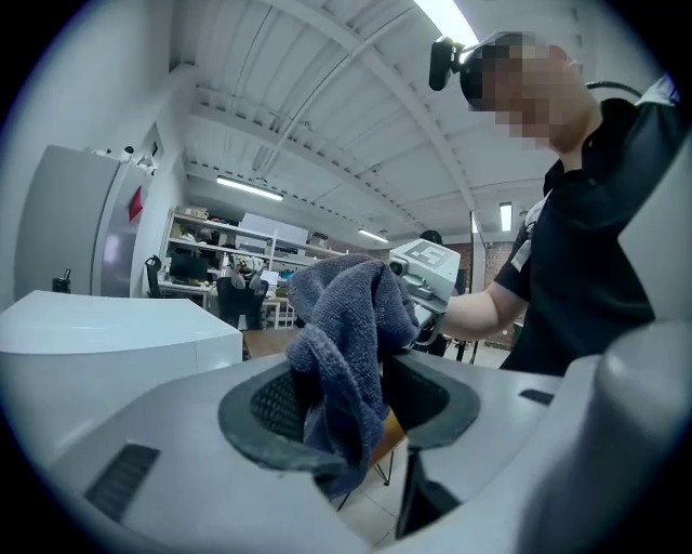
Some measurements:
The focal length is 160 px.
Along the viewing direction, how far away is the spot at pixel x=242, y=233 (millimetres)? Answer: 2846
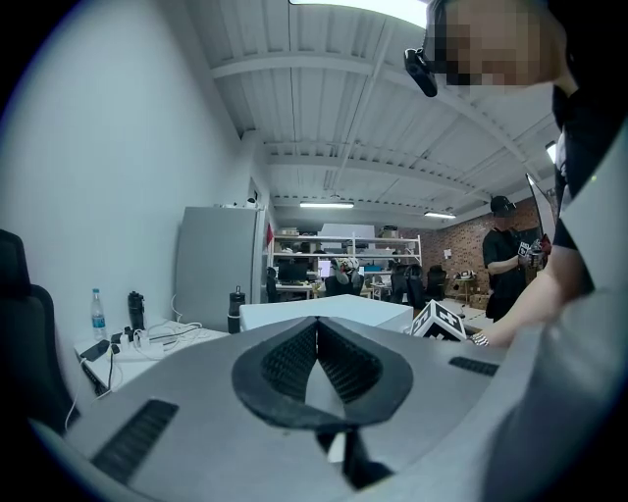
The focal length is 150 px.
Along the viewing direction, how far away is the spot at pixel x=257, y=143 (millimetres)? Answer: 1654
